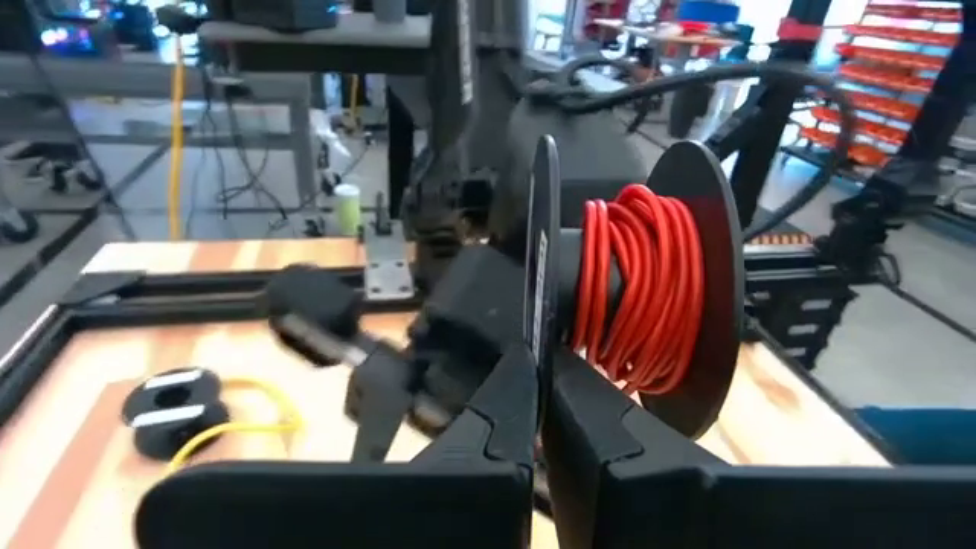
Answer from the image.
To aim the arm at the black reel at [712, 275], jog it 3.6 cm right and 2.1 cm up.
